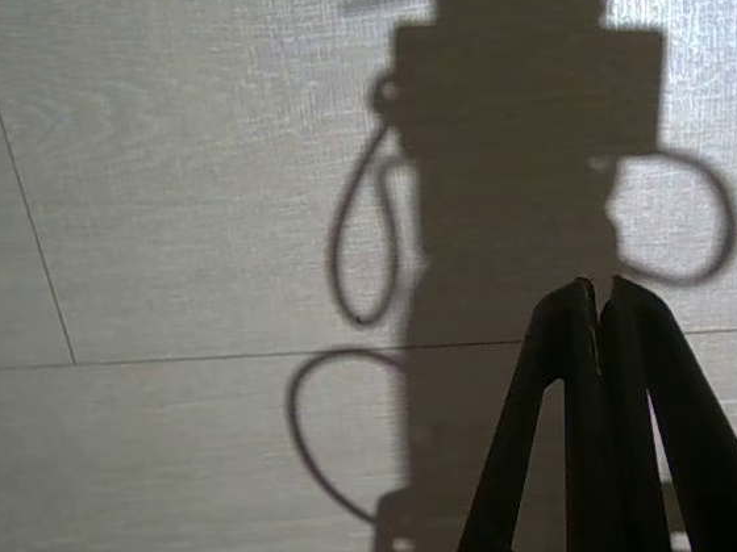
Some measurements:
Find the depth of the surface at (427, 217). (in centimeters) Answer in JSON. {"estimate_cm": 45.0}
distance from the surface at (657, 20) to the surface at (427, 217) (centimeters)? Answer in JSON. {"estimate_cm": 14.9}
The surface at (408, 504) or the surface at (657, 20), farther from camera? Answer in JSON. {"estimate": "surface at (408, 504)"}
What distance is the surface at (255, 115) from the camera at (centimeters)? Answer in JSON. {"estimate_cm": 45.0}
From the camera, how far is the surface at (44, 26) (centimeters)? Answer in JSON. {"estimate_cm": 45.7}
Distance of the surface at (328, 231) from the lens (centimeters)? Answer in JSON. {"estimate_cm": 46.3}
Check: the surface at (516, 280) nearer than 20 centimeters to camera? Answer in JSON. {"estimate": false}
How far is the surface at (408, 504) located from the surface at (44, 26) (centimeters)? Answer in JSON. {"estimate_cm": 31.6}
